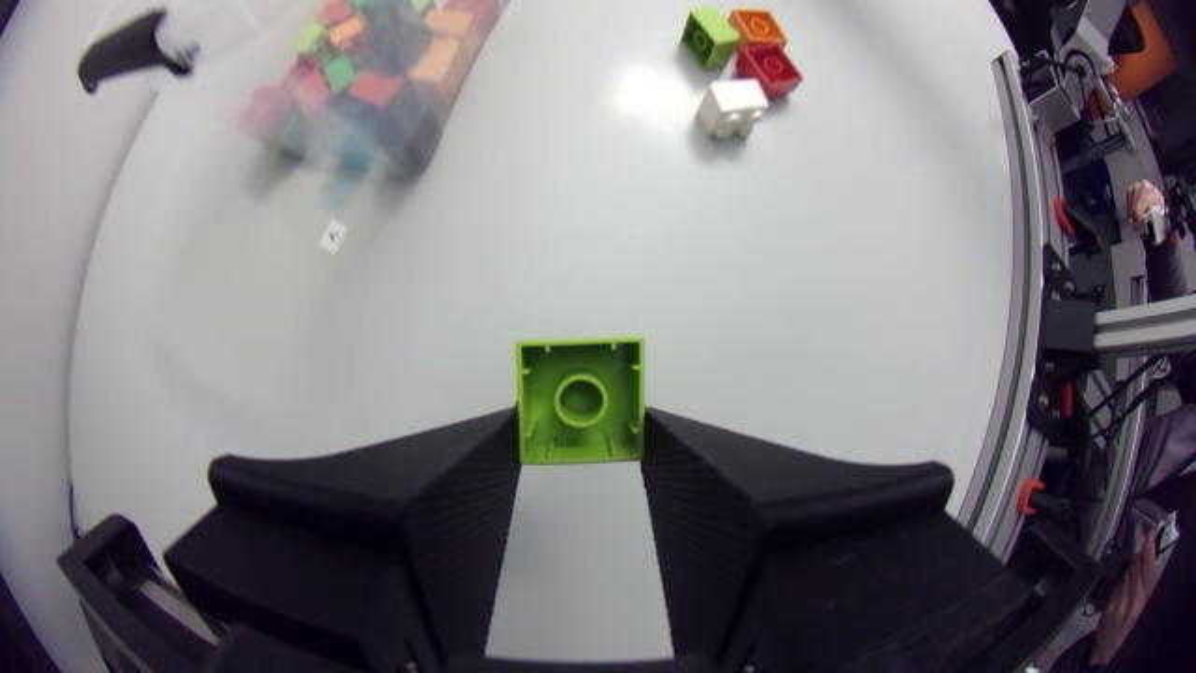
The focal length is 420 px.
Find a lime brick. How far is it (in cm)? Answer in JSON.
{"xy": [582, 397], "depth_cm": 10.7}
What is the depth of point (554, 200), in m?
0.228
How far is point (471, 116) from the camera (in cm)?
23.4
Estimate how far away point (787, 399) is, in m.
0.217
